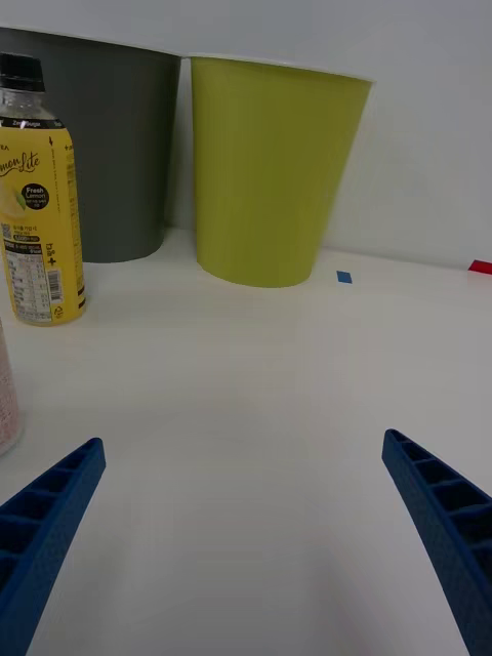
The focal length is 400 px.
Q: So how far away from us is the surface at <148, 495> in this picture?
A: 23cm.
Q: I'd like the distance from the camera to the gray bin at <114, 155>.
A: That's 42cm.
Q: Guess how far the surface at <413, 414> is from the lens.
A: Depth: 32cm.
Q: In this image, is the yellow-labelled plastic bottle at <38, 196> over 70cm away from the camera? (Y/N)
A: N
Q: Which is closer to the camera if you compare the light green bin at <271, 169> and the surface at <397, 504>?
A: The surface at <397, 504> is nearer.
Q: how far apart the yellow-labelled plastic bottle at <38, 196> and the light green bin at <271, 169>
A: Roughly 22cm.
